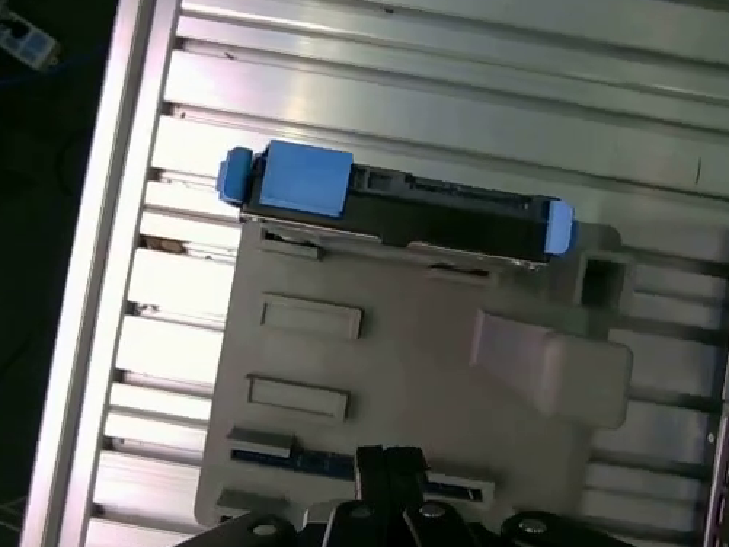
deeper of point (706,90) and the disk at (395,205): point (706,90)
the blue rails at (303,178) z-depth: 7.0 inches
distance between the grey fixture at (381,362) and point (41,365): 41.6 inches
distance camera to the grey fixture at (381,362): 13.0 inches
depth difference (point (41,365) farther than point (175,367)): 31.8 inches
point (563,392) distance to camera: 7.7 inches
